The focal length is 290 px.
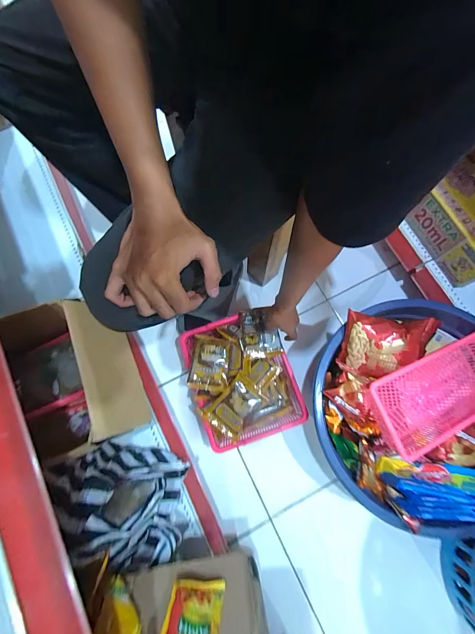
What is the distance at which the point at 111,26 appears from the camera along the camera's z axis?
0.771 ft

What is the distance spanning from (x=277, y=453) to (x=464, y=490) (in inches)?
14.67

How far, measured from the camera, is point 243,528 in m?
0.677

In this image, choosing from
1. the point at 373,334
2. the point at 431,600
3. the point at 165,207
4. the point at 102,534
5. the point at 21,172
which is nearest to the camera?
the point at 165,207

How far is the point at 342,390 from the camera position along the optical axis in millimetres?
559

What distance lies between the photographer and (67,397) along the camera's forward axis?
1.779 feet

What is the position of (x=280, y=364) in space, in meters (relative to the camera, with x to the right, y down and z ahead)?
(0.104, 0.115, 0.704)

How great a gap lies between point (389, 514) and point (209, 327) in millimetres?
513

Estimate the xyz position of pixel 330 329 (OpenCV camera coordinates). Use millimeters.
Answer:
(258, 36, 799)

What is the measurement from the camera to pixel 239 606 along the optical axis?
0.389 m

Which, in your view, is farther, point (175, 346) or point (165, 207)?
point (175, 346)

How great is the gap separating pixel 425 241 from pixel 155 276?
27.83 inches

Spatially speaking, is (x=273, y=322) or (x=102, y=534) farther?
(x=273, y=322)

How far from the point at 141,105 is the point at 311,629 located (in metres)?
0.956

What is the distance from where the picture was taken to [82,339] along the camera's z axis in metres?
0.513

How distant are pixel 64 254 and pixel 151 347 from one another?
1.071ft

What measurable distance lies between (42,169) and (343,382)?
3.133 ft

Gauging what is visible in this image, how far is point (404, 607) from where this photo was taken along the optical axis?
2.081 feet

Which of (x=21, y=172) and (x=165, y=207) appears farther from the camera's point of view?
(x=21, y=172)

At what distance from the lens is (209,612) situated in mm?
375

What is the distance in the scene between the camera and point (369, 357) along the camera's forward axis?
0.578 meters

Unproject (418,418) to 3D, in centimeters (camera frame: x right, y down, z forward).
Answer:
(34.1, 19.2, 54.2)

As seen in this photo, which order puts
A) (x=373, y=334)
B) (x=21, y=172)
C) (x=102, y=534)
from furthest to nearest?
(x=21, y=172) > (x=373, y=334) > (x=102, y=534)
